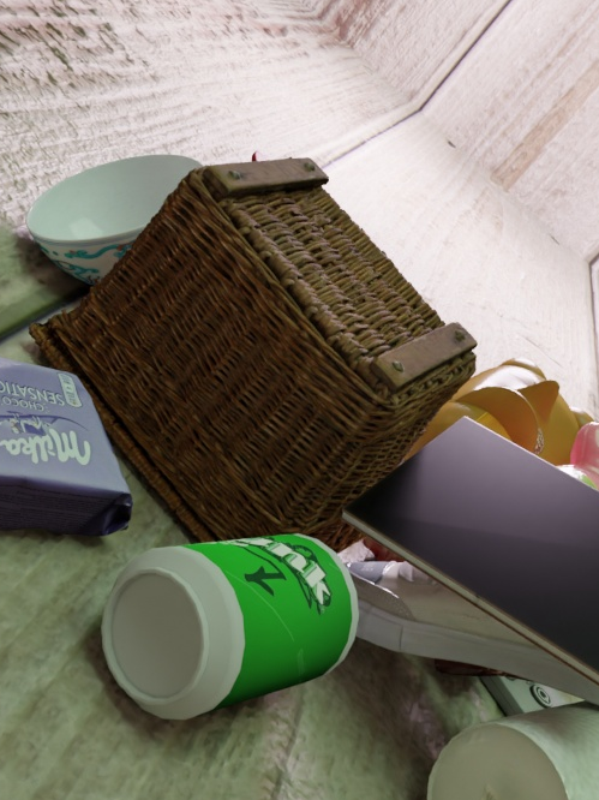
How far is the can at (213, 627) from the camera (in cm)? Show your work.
Endpoints: (103, 654), (350, 576)
Real span ≈ 14.3 cm
Span in the image = √((350 − 103)² + (654 − 576)²) = 259 px
Focal length ≈ 1100 px
Distance from the camera = focal length × real span / span in the image = 1100 × 14.3 / 259 = 60.7 cm
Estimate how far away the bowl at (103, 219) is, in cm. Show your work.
Endpoints: (174, 154), (70, 275)
Real span ≈ 12.6 cm
Span in the image = √((174 − 70)² + (275 − 154)²) = 160 px
Distance from the camera = focal length × real span / span in the image = 1100 × 12.6 / 160 = 86.6 cm
